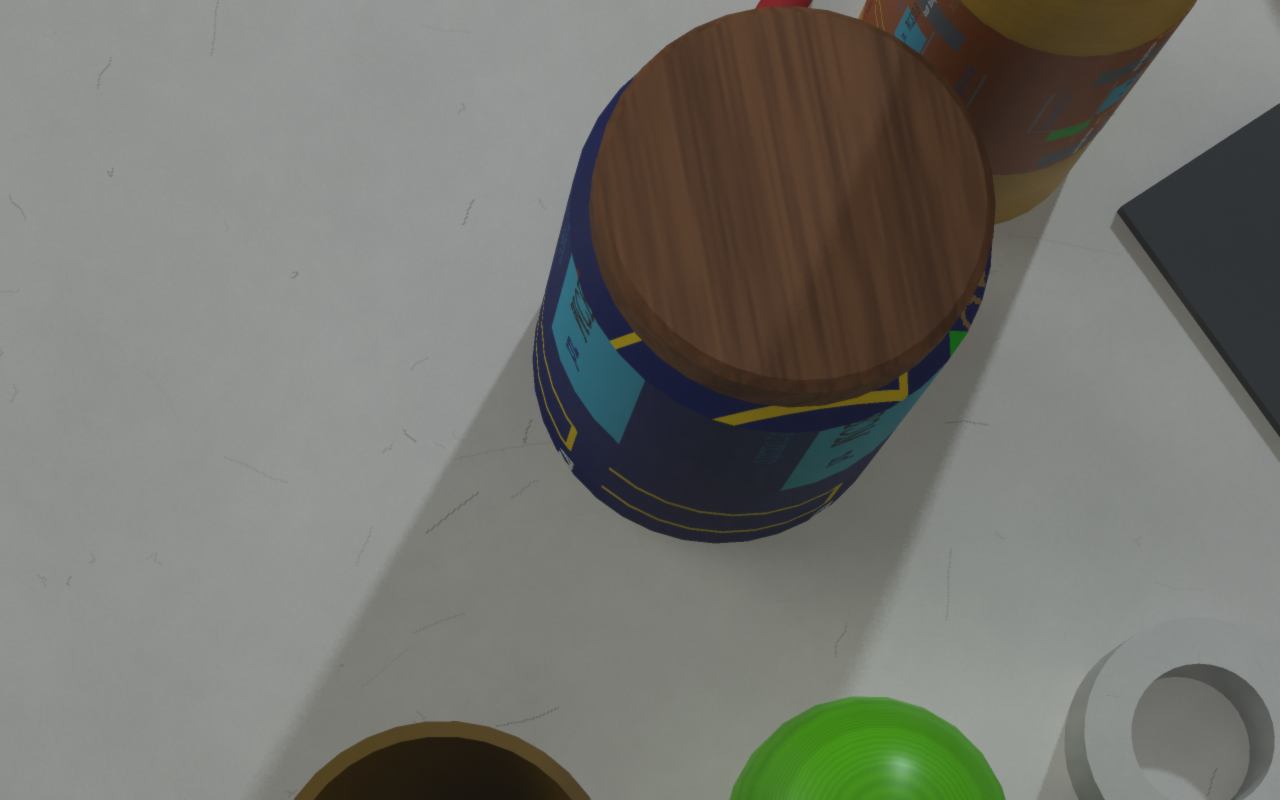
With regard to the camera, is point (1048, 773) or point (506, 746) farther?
point (1048, 773)

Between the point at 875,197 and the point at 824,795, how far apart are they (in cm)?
12.9

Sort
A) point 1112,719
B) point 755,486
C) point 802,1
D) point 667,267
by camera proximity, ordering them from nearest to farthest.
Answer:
point 667,267 < point 755,486 < point 1112,719 < point 802,1

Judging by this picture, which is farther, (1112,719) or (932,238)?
(1112,719)

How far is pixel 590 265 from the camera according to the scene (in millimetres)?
591

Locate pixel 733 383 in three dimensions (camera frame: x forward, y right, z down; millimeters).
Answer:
(574, 17, -3)

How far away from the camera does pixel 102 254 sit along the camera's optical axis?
2.300 feet

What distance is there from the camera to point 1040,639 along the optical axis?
27.60 inches

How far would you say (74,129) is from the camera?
707 mm

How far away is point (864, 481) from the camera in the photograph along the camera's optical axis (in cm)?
70.6

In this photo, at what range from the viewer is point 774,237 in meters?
0.578

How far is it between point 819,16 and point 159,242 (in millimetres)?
186

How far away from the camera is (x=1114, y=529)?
0.709m

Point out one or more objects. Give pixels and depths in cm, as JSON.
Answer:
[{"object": "jar", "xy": [759, 271], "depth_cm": 57.6}]

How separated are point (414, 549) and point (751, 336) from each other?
0.146 m

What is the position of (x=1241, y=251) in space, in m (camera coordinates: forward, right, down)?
(0.724, 0.140, -0.034)

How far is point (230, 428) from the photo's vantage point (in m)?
0.694

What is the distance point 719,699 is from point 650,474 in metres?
0.069
